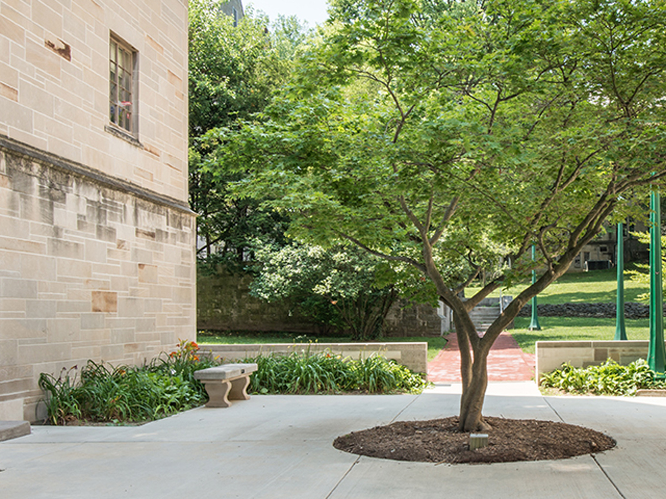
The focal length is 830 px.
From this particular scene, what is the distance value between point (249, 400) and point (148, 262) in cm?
243

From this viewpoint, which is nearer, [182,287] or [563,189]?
[563,189]

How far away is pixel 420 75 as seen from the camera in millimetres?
6844

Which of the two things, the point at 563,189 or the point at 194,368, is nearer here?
the point at 563,189

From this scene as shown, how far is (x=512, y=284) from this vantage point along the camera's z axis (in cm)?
780

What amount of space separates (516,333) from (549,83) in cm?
2330

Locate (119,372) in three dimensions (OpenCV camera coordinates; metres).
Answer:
(-2.56, 1.50, 10.73)

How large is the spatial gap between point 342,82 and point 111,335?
5.40m

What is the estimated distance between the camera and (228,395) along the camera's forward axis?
11779 mm

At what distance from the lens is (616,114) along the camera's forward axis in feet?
22.8

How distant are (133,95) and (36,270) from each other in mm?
3673

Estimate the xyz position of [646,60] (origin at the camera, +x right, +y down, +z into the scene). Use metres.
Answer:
(2.42, -1.47, 6.14)

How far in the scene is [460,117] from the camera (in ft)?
20.5

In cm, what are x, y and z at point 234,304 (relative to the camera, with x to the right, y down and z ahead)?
(-307, 178, 2753)

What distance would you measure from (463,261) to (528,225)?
13.2 m

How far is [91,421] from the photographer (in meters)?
9.72

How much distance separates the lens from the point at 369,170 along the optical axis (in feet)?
22.5

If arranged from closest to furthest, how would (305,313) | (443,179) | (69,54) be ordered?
1. (443,179)
2. (69,54)
3. (305,313)

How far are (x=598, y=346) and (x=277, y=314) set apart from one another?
610 inches

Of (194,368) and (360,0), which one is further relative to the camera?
(194,368)

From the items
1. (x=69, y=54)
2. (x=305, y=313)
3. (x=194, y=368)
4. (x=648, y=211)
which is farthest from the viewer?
(x=305, y=313)

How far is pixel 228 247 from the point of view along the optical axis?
28.3 metres

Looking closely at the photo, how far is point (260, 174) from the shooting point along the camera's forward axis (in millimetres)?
7282
